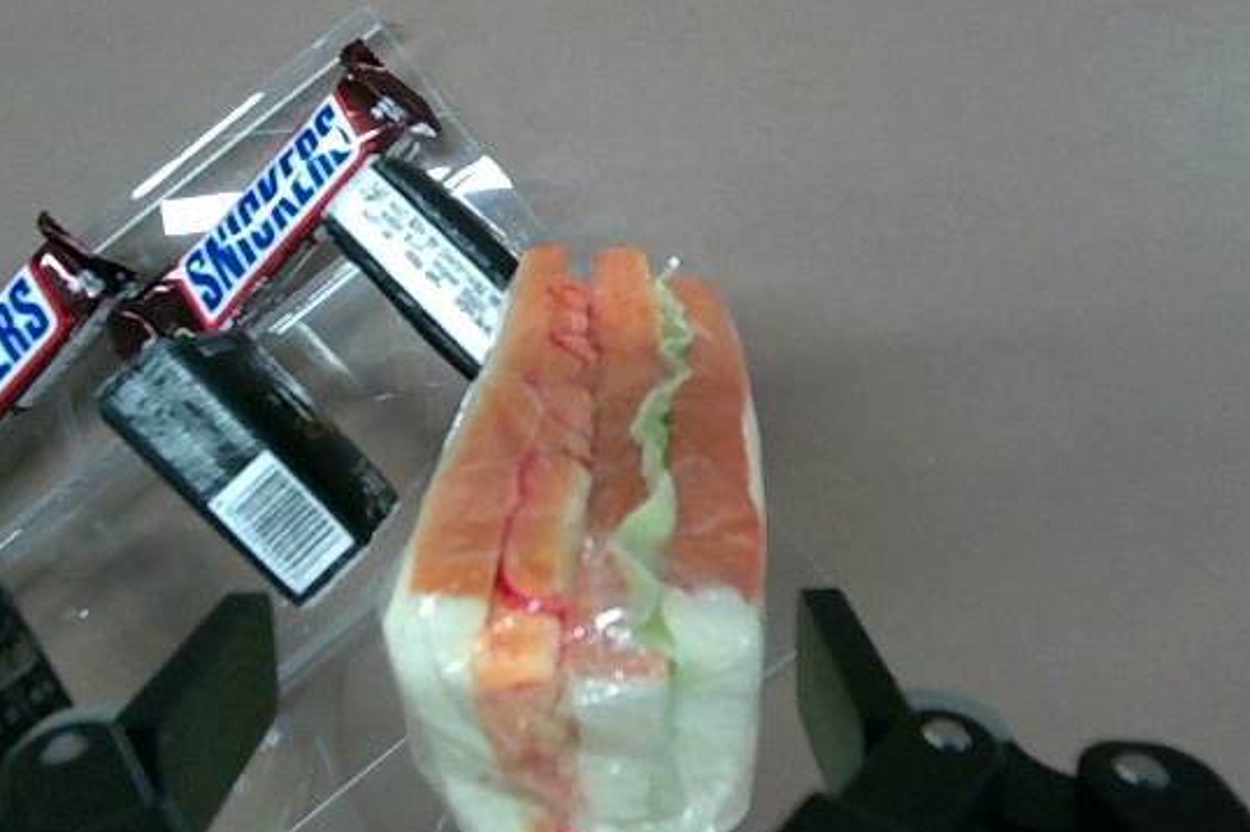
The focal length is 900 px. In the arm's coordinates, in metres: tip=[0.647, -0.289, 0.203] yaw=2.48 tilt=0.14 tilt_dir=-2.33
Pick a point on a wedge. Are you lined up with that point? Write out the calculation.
Wedge: at (526, 647)
Spot straight below the gripper: (544, 599)
Gap right in the picture ≈ 0.000 m
Gap up in the picture ≈ 0.006 m, ignoring height (the point only appears below the landing spot because of the viewpoint)
Picture right, in the arm's axes = (cos(yaw), sin(yaw)) = (cos(2.48), sin(2.48)) = (-0.789, 0.614)
Picture up, in the arm's axes = (-sin(yaw), cos(yaw)) = (-0.614, -0.789)
Move = gap right × picture right + gap up × picture up = 0.000 × (-0.789, 0.614) + 0.006 × (-0.614, -0.789) = (-0.004, -0.005) m
New position = tip + move = (0.647, -0.289) + (-0.004, -0.005) = (0.643, -0.294) m
Length of the move = √((-0.004)² + (-0.005)²) = 0.006 m
Lined up (within 0.02 m)? 0.006 < 0.02, so yes
